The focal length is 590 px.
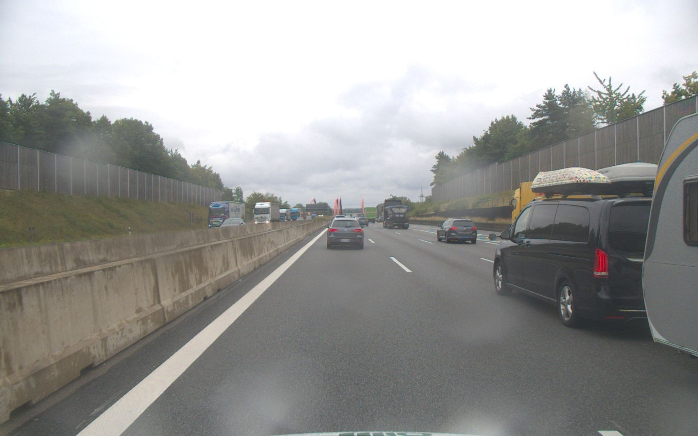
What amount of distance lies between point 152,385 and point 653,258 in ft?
17.4

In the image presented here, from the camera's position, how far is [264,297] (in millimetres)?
11091

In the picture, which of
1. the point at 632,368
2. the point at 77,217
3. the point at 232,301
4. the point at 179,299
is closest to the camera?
the point at 632,368

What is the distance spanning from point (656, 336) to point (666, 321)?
0.20 metres

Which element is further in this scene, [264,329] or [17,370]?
[264,329]

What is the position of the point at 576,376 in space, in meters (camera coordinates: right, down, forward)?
(2.16, 1.51, 5.74)

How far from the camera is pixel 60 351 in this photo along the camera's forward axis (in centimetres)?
514

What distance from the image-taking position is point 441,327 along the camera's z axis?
8285 mm

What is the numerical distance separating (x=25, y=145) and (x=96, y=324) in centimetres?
7106

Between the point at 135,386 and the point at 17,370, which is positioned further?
the point at 135,386

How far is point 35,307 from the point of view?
4.81 meters

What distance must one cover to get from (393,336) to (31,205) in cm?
6082

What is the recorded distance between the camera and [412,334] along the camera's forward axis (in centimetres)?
772

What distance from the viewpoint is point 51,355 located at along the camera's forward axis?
4981 mm

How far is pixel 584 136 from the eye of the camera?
58891 millimetres

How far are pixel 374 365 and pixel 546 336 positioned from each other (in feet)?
8.88

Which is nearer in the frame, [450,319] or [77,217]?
[450,319]

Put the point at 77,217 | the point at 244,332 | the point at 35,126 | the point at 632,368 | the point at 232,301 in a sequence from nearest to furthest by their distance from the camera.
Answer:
the point at 632,368 → the point at 244,332 → the point at 232,301 → the point at 77,217 → the point at 35,126

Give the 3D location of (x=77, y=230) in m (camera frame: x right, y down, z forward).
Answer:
(-28.10, 1.51, 59.51)

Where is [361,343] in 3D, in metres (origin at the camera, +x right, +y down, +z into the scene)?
(0.08, 1.50, 7.17)

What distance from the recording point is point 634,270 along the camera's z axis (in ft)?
21.6

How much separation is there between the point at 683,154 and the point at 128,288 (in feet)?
20.5

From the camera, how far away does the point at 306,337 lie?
746 centimetres
